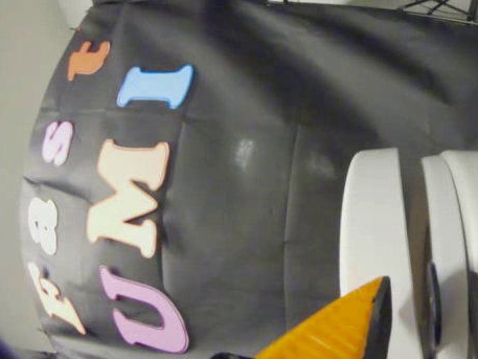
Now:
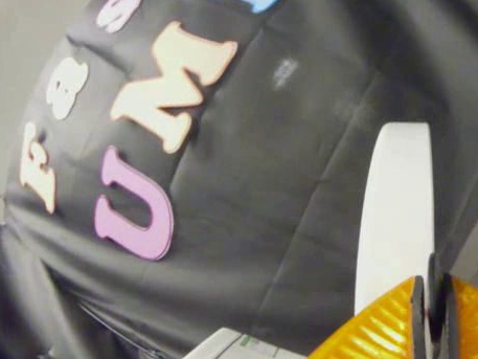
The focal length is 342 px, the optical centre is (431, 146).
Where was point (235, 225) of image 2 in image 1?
[233, 304]
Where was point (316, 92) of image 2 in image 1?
[251, 164]
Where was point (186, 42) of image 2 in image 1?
[124, 155]
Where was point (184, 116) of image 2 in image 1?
[148, 222]
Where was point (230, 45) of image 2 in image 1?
[162, 146]
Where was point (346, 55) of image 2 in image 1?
[264, 119]
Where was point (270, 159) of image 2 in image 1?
[236, 235]
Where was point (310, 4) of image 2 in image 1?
[218, 84]
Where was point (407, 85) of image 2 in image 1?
[330, 128]
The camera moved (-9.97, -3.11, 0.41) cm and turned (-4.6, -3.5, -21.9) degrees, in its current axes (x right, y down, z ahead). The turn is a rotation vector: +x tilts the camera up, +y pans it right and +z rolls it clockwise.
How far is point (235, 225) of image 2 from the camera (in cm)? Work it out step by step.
Same point in image 1: (233, 304)
Lens distortion: too large to triangulate
Depth by eye ≈ 72.7 cm
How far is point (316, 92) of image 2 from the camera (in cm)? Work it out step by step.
Same point in image 1: (251, 164)
Lens distortion: too large to triangulate
Depth by eye ≈ 81.6 cm
